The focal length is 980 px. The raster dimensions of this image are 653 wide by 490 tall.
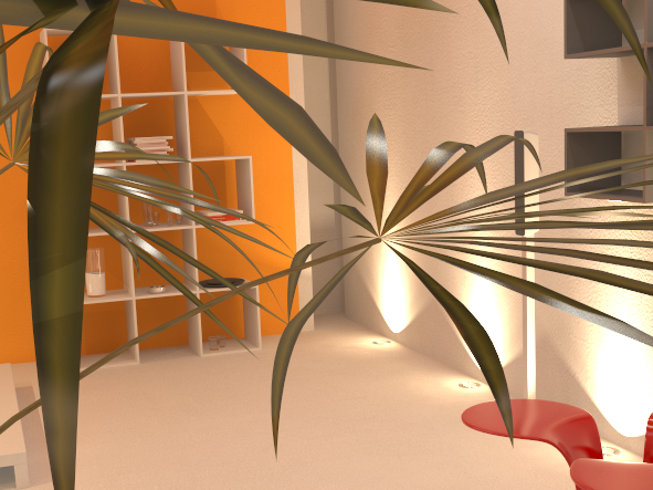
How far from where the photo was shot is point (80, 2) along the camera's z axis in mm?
408

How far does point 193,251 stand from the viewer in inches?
234

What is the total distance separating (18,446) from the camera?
12.8 feet

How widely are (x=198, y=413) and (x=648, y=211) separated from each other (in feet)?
7.57

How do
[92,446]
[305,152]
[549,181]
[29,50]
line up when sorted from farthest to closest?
[29,50] → [92,446] → [549,181] → [305,152]

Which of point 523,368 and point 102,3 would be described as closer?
point 102,3

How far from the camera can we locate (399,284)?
6.12 metres

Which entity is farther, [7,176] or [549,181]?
[7,176]

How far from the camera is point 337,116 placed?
7.11 metres

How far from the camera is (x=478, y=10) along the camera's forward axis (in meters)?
4.95

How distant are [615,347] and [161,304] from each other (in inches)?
124

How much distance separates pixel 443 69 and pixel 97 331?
2691mm

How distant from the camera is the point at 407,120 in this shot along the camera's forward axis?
5830 millimetres

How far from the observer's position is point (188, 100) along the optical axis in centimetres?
622

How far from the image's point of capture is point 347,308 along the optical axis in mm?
7015

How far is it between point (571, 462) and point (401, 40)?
345cm

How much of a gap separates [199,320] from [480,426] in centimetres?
323

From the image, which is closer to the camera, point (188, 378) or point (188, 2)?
point (188, 378)

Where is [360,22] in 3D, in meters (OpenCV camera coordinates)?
(0.22, -1.43, 6.38)

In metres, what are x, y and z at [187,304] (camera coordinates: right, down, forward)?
(-0.90, 0.38, 6.26)

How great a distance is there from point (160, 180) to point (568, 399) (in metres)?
2.99

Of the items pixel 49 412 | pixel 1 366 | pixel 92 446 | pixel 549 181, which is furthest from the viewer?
pixel 1 366

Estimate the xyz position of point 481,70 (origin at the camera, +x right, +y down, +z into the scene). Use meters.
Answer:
(0.77, -0.87, 4.97)
